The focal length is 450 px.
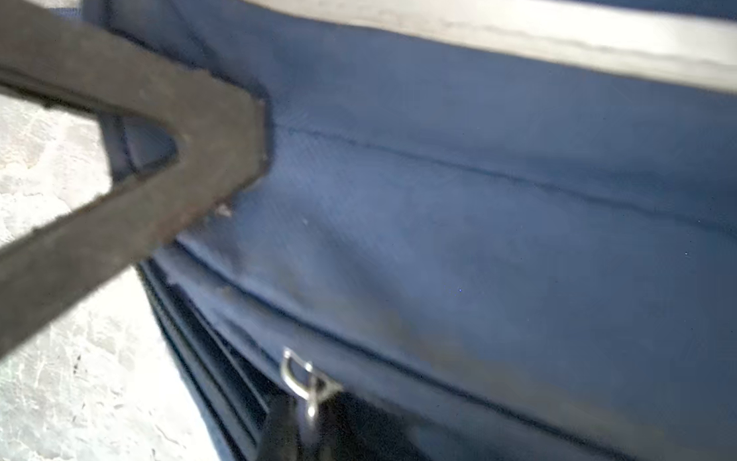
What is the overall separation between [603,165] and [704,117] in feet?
0.039

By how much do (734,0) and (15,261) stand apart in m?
0.093

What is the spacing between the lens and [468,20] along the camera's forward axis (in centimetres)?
6.3

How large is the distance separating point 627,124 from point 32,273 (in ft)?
0.265

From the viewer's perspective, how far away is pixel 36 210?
20.1 centimetres

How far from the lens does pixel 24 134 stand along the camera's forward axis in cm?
19.9

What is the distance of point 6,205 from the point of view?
0.206 m

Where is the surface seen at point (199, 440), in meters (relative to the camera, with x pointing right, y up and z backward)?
(-0.071, -0.079, -0.188)

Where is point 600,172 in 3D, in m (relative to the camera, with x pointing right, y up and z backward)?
(0.031, 0.008, -0.066)

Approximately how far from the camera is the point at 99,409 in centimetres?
20.1

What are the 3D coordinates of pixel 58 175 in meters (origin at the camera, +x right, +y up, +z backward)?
(-0.149, 0.024, -0.196)

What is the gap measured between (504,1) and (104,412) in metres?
0.223

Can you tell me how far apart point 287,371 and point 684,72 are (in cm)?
7.5

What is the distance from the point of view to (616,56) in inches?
2.31

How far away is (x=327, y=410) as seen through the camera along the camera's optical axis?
0.295 ft

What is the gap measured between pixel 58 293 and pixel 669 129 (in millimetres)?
83

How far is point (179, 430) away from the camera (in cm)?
19.0

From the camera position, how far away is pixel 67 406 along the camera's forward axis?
20.5 cm
